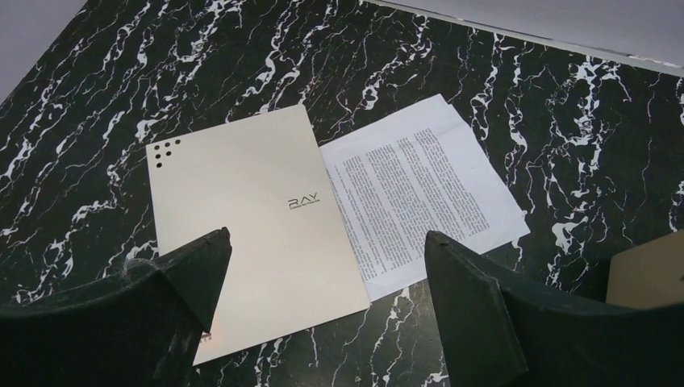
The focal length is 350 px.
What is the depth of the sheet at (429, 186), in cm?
47.3
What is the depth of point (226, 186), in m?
0.483
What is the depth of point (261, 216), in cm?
46.4
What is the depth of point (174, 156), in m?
0.507
